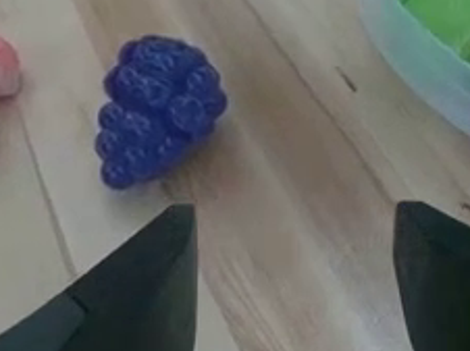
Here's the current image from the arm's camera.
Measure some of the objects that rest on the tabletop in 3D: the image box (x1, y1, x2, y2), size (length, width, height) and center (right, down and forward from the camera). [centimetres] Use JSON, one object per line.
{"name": "purple toy grapes", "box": [96, 35, 227, 189], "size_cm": [5.5, 4.1, 4.6], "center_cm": [-2.9, -1.8, 26.9]}

